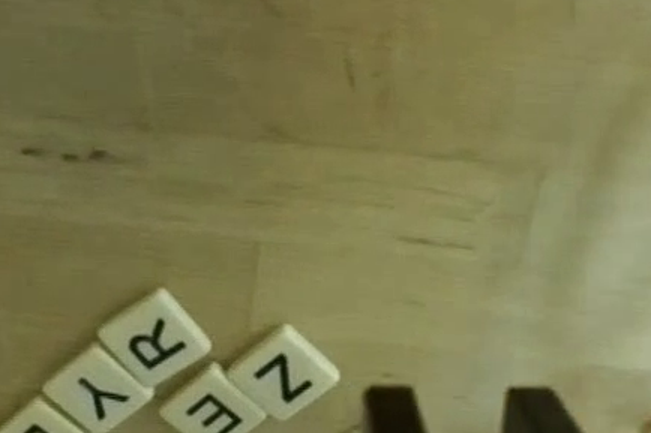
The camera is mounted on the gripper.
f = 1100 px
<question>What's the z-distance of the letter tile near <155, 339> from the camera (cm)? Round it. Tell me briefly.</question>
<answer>The letter tile near <155, 339> sits 24 cm from the camera.</answer>
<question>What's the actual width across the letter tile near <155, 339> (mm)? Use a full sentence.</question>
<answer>The estimated width of the letter tile near <155, 339> is 20 mm.</answer>
